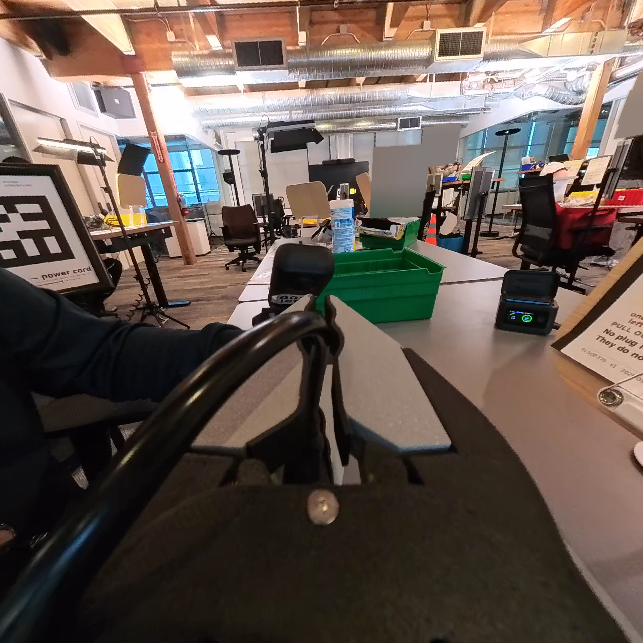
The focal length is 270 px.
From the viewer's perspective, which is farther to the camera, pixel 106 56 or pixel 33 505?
pixel 106 56

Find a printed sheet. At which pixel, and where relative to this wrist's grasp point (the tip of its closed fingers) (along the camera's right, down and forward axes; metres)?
(609,334), offset (0.217, 0.023, 0.049)

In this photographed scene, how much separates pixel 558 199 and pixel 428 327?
3.151 meters

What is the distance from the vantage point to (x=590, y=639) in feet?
0.125

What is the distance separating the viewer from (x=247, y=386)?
0.080 meters

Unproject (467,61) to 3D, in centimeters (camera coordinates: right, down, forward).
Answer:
(203.2, -361.6, 375.1)

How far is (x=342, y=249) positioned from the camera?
98.6 centimetres

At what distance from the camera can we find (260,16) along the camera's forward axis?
349.6 centimetres

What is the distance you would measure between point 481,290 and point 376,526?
0.702 m

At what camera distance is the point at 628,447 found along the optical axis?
244 mm

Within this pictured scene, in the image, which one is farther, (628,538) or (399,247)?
(399,247)

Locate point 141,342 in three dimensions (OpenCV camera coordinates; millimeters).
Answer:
(-243, 29, 364)

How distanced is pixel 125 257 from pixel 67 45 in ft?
8.962

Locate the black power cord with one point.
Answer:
(209, 375)

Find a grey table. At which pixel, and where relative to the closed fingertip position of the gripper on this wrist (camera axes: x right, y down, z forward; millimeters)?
[504, 400], offset (210, 104, 155)

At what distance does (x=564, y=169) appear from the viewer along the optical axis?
2596 mm

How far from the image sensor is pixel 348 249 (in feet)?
3.234

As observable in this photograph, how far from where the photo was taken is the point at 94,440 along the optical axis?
0.462m

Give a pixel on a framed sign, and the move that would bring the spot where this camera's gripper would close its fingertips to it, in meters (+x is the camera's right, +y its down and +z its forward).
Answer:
(38, 233), offset (-0.644, -0.186, 0.461)

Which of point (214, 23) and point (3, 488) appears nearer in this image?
point (3, 488)

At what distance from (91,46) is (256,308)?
5412mm
